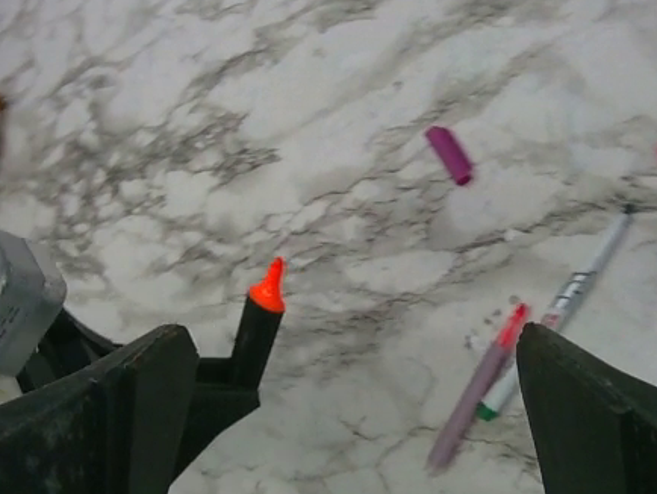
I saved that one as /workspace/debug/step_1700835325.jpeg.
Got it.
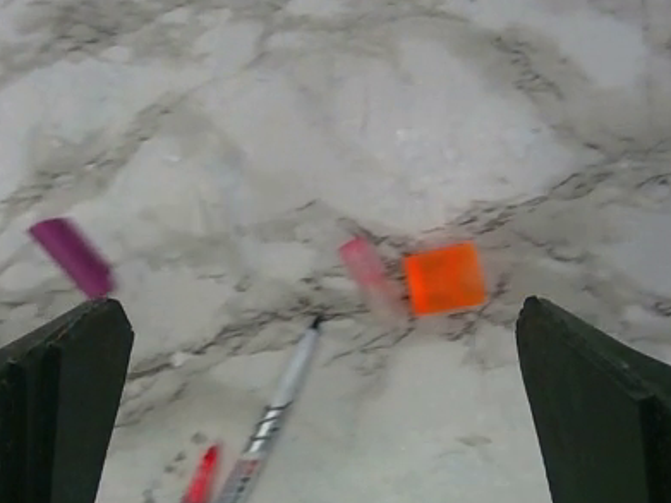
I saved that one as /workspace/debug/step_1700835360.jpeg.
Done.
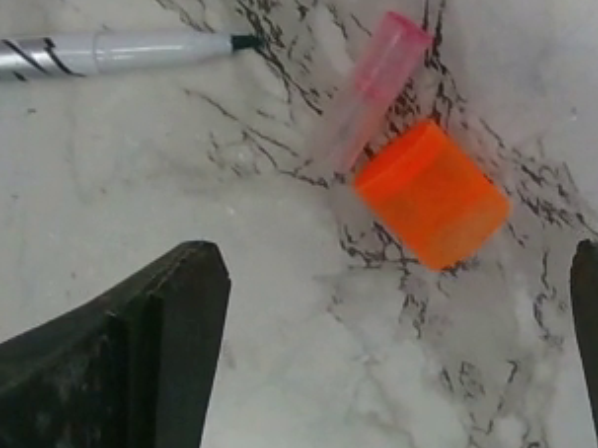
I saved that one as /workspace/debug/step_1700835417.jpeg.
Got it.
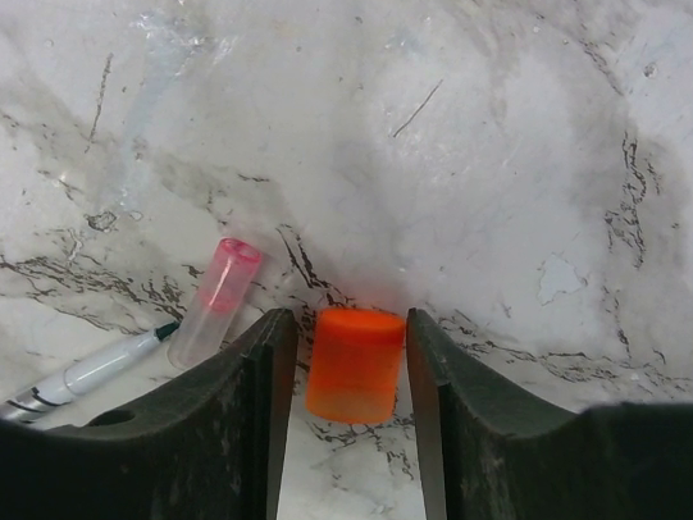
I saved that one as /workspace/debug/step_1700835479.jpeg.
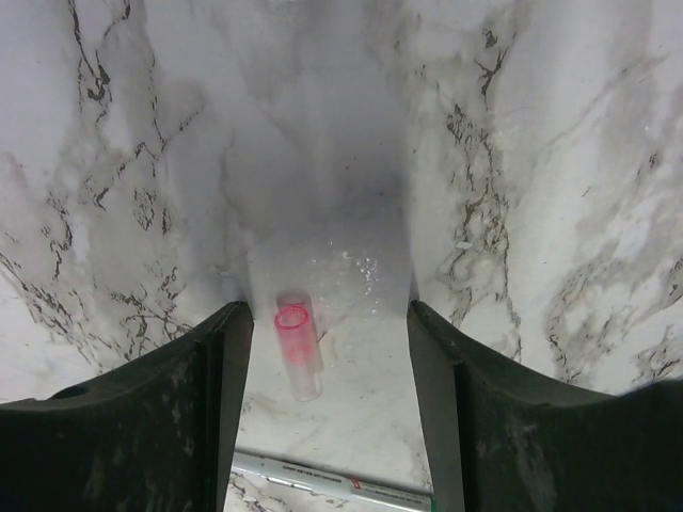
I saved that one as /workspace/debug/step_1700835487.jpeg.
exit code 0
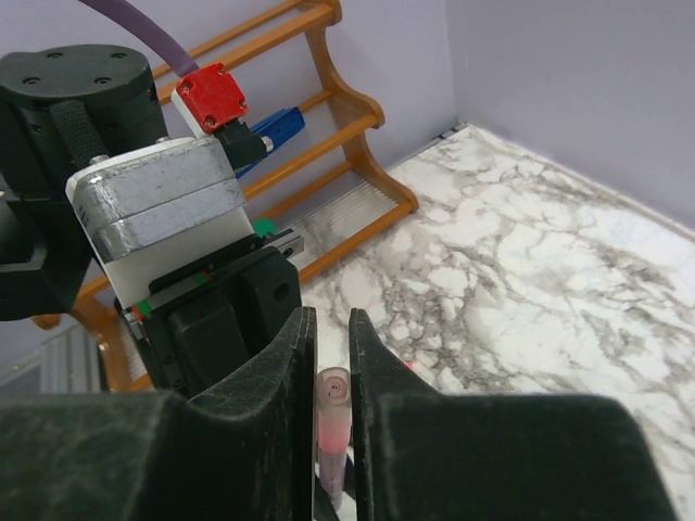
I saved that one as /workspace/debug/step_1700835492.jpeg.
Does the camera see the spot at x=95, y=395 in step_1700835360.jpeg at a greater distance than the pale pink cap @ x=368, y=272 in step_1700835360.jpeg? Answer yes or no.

no

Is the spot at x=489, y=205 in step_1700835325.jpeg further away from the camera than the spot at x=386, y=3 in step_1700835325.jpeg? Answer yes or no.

no

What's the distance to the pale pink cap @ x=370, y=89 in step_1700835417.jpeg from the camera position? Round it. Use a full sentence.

The camera's distance to the pale pink cap @ x=370, y=89 in step_1700835417.jpeg comes out to 0.19 m.

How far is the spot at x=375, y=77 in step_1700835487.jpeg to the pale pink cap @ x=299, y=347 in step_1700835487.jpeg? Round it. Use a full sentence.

The actual distance between the spot at x=375, y=77 in step_1700835487.jpeg and the pale pink cap @ x=299, y=347 in step_1700835487.jpeg is close to 0.10 m.

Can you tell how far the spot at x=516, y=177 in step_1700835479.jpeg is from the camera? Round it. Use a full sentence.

The spot at x=516, y=177 in step_1700835479.jpeg lies at roughly 0.14 m from the camera.

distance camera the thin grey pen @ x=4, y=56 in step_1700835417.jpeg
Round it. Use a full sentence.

In camera coordinates, the thin grey pen @ x=4, y=56 in step_1700835417.jpeg has a depth of 0.18 m.

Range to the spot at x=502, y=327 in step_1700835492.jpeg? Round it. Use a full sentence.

The camera is separated from the spot at x=502, y=327 in step_1700835492.jpeg by 0.49 m.

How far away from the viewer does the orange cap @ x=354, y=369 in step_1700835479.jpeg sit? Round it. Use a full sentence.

Along the camera's viewing axis, the orange cap @ x=354, y=369 in step_1700835479.jpeg is 0.15 m out.

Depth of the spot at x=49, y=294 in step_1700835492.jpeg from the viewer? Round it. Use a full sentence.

Relative to the camera, the spot at x=49, y=294 in step_1700835492.jpeg sits at a depth of 0.22 m.

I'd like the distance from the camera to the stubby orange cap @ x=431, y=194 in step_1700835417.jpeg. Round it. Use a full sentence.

The distance from the camera to the stubby orange cap @ x=431, y=194 in step_1700835417.jpeg is 0.18 m.

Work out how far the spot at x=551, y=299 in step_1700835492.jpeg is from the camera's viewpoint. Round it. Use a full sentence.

The spot at x=551, y=299 in step_1700835492.jpeg appears at a camera distance of 0.50 m.

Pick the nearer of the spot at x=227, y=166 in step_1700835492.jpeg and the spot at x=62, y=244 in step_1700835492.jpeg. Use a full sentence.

Measured from the camera, the closer of the spot at x=227, y=166 in step_1700835492.jpeg and the spot at x=62, y=244 in step_1700835492.jpeg is the spot at x=227, y=166 in step_1700835492.jpeg.

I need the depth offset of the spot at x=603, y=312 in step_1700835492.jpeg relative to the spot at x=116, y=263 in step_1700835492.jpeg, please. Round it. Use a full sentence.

Subtracting the depth of the spot at x=116, y=263 in step_1700835492.jpeg from that of the spot at x=603, y=312 in step_1700835492.jpeg gives 0.32 m.

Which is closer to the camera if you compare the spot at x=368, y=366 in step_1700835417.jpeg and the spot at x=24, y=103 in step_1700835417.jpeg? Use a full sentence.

Between the spot at x=368, y=366 in step_1700835417.jpeg and the spot at x=24, y=103 in step_1700835417.jpeg, the one more in the foreground is the spot at x=24, y=103 in step_1700835417.jpeg.

